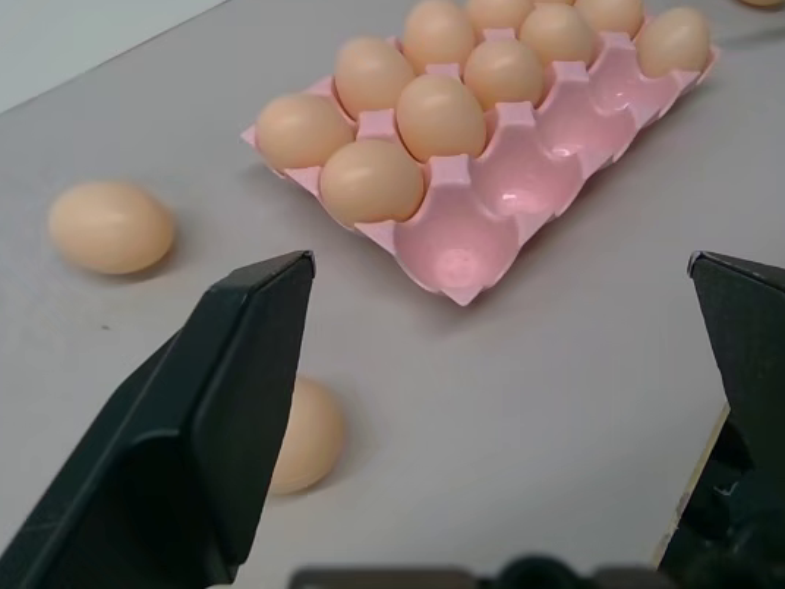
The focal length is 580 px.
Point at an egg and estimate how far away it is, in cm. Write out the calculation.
Position in the image: (309, 435)
Opposite edges: (300, 491), (325, 387)
Size in pixels = √((325 − 300)² + (491 − 387)²) = 107 px
True size ≈ 3.3 cm
Depth = focal length × true size / size in pixels = 580 × 3.3 / 107 = 17.9 cm
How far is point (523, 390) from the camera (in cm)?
21.2
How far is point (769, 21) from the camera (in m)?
0.377
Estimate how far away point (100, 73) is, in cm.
32.7
